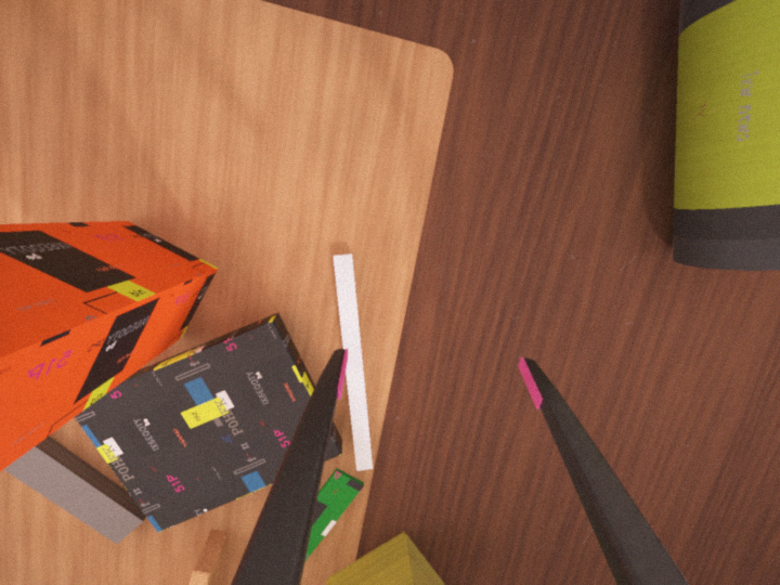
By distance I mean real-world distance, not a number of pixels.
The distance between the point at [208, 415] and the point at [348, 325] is 8.9 cm.
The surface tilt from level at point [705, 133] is 87 deg.
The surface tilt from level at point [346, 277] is 0 deg.
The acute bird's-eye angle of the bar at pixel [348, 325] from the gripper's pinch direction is 83 deg.
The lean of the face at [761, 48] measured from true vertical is 33 deg.
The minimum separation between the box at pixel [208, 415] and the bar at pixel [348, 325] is 0.7 cm.
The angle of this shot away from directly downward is 14 deg.
